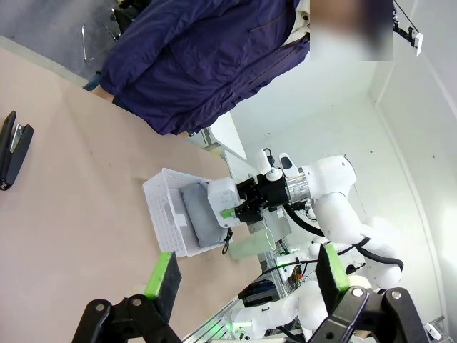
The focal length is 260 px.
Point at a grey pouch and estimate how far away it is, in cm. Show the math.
Pixel: (210, 234)
Edges: (193, 183), (216, 243)
Apparent span = √((216 − 193)² + (243 − 183)²) = 64 px
Physical span ≈ 18.1 cm
Distance = focal length × physical span ÷ apparent span = 260 × 18.1 ÷ 64 = 73.5 cm
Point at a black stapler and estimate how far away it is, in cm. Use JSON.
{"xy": [15, 141], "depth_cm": 29.5}
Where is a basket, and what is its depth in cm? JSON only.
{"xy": [175, 232], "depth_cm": 55.6}
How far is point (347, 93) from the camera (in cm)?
306.9
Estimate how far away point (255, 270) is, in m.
1.081
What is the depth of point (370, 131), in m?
3.109
